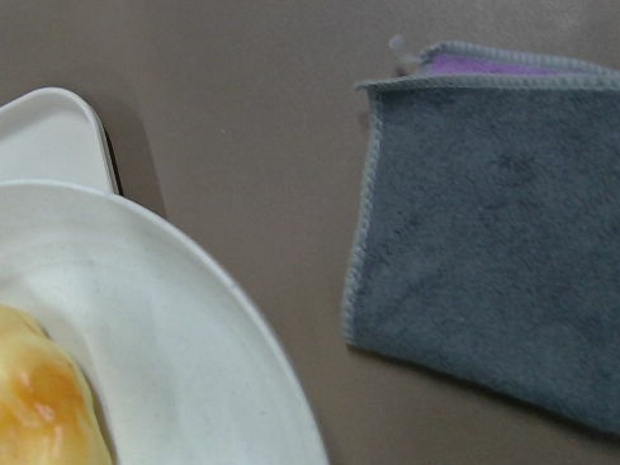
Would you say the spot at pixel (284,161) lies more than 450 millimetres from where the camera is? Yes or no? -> No
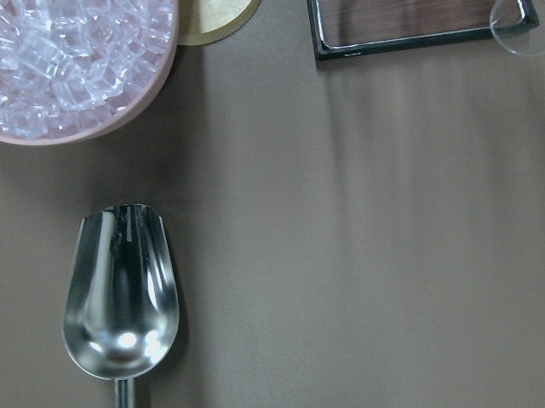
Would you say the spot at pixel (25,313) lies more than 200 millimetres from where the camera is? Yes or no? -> Yes
